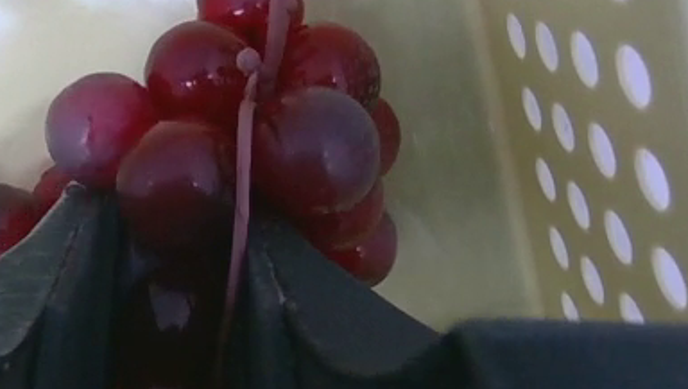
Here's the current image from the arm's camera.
**Question:** From where this photo was taken, how far away is the surface at x=298, y=285?
**Answer:** Somewhere near 9.3 cm.

**Question:** Estimate how far the surface at x=282, y=311 lies from the surface at x=450, y=214 in the physical scene.
**Answer:** roughly 11.1 cm

**Question:** I need to know if the surface at x=176, y=162 is closer than 8 cm to the camera.
**Answer:** no

**Question:** camera distance: the surface at x=429, y=86 less than the surface at x=282, y=311?
**Answer:** no

**Question:** Where along the depth axis is the surface at x=85, y=250, counting from the camera?
**Answer:** The surface at x=85, y=250 sits about 10.0 cm away.

**Question:** Depth estimate for the surface at x=94, y=176, please.
**Answer:** The surface at x=94, y=176 sits about 12.5 cm away.

**Question:** If I'm looking through this camera, how far away is the surface at x=450, y=214?
**Answer:** Maybe 19.2 cm.

**Question:** What's the spatial distance between the surface at x=429, y=86 and the surface at x=85, y=250?
**Answer:** 10.2 cm or so.

